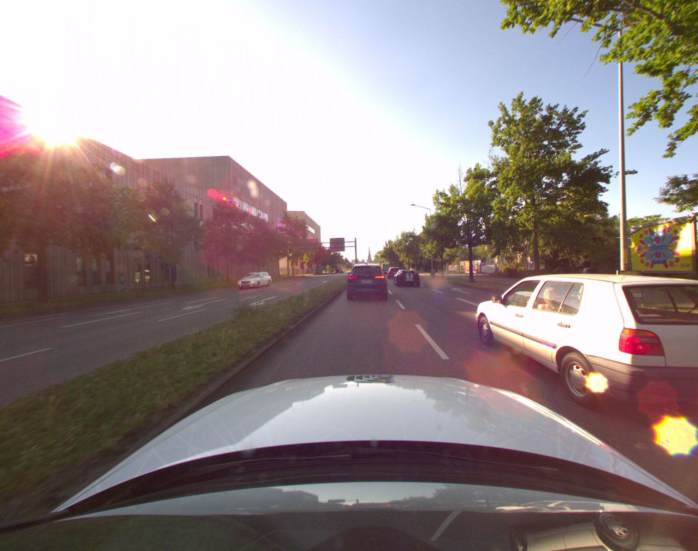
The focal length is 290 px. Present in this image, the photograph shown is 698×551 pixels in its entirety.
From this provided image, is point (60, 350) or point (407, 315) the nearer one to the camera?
point (60, 350)

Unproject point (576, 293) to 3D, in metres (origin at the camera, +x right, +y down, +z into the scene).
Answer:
(3.02, 0.23, 3.65)

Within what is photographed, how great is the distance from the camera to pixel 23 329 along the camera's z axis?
9.98 meters

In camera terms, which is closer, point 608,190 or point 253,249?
point 608,190

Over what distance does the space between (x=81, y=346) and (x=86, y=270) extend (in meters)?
25.4

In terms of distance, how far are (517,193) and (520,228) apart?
14.6 ft

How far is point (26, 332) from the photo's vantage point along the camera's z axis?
930cm

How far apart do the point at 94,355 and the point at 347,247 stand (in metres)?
57.0

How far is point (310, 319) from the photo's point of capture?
8610mm

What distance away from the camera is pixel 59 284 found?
23.8 meters

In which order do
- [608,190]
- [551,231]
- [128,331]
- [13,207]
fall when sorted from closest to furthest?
1. [128,331]
2. [608,190]
3. [13,207]
4. [551,231]

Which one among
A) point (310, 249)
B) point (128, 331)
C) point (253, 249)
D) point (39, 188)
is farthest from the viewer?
point (310, 249)

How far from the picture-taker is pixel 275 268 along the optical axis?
75037 mm

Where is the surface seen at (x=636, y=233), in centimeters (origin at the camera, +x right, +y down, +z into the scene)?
(1733, -250, 1624)

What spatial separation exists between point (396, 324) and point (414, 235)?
5745 centimetres

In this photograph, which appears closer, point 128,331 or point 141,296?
point 128,331

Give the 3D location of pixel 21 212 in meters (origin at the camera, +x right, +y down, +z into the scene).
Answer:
(-14.84, -2.85, 14.00)

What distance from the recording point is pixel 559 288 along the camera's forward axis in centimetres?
364

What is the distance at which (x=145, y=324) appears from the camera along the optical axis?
9232 millimetres

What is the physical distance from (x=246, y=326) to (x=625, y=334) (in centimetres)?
633

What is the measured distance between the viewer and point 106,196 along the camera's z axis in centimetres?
1564

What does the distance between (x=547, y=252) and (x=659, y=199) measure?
11.7m

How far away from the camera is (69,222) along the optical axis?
52.1 feet
